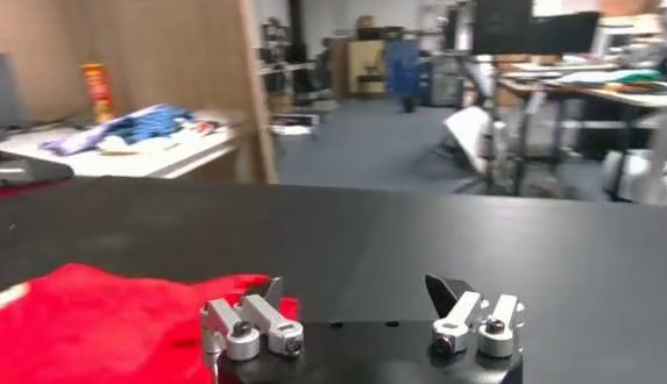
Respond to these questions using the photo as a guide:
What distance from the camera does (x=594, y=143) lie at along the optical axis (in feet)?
10.969

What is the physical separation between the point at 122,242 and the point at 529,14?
1.981 m

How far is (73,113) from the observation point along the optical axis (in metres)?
1.756

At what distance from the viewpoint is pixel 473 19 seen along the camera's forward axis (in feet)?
6.529

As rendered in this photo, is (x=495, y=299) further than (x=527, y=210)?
No

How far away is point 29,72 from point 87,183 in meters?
1.277

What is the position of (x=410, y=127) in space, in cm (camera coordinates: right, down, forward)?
(96.7, -81.1, 481.7)

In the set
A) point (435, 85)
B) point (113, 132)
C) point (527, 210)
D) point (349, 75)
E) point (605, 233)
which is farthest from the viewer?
point (349, 75)

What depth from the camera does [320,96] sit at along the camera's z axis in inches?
263.24

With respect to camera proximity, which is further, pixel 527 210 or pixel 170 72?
pixel 170 72

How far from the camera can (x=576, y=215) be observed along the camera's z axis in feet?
1.545

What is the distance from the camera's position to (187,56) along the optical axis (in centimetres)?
146.5

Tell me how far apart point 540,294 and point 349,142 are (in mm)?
3963

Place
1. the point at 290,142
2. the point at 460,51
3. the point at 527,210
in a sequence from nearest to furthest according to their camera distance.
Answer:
the point at 527,210 < the point at 460,51 < the point at 290,142

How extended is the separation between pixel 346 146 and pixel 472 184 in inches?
66.47

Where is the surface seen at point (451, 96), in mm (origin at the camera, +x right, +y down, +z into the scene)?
(1844, -1503, 5985)

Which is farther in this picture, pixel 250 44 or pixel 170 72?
pixel 170 72

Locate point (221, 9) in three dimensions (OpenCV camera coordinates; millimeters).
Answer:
(-406, -662, 1396)

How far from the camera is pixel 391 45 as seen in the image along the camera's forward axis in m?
7.257

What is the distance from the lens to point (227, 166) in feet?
4.320

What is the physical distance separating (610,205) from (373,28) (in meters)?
7.423

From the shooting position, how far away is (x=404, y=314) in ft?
1.065

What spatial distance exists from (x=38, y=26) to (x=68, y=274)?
177.5 centimetres
